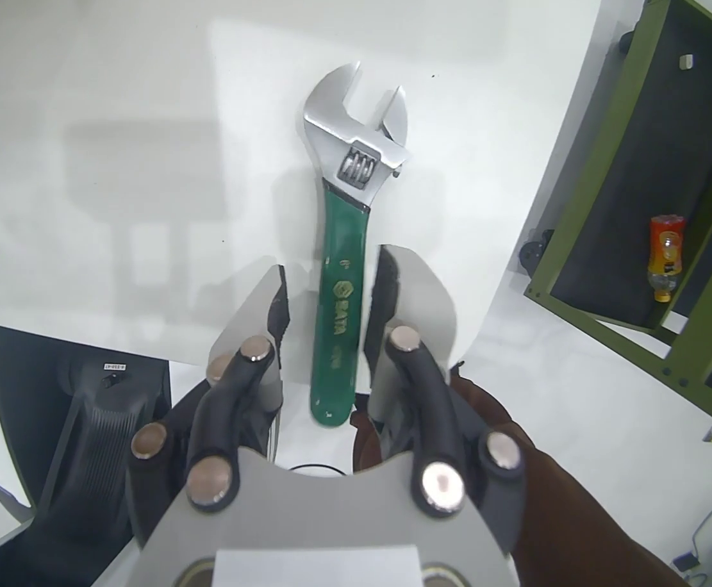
- Find which of the spot at <401, 413> and the spot at <88, 198> lies farther from the camera.
[A] the spot at <401, 413>
[B] the spot at <88, 198>
- [B] the spot at <88, 198>
- Find which of the spot at <47, 247> and the spot at <568, 236> lies farther from the camera.
[A] the spot at <47, 247>
[B] the spot at <568, 236>
- [B] the spot at <568, 236>
- Find which of the spot at <617, 259> and the adjustable wrench at <345, 248> lies farther from the camera.
[A] the adjustable wrench at <345, 248>
[B] the spot at <617, 259>
- [B] the spot at <617, 259>
- depth of the spot at <90, 188>
[A] 20.8 cm
[B] 37.7 cm
[C] 11.4 cm
[D] 6.3 cm
- [C] 11.4 cm
- For this image, determine the depth of the spot at <326, 371>.
[A] 9.0 cm
[B] 13.2 cm
[C] 6.1 cm
- [B] 13.2 cm
